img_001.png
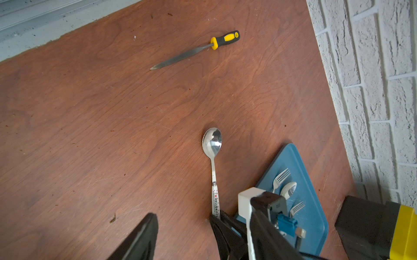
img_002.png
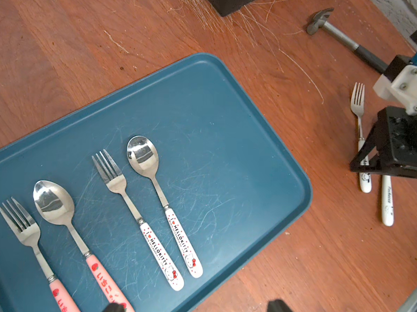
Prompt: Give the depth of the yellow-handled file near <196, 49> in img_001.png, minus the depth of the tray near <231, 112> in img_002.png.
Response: -11.2 cm.

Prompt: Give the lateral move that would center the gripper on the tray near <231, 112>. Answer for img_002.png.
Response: Right: 4.9 cm.

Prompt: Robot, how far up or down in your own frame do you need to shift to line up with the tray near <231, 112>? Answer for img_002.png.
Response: Up: 0.6 cm.

